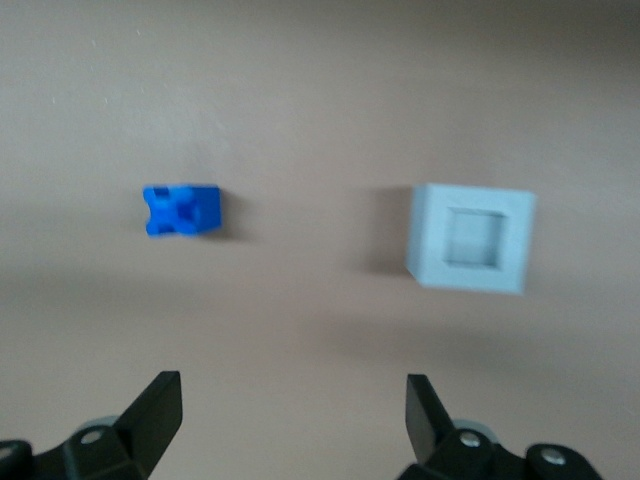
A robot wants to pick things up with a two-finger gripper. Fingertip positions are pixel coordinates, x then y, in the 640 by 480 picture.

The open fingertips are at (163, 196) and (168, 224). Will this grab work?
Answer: No

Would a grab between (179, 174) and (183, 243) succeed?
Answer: Yes

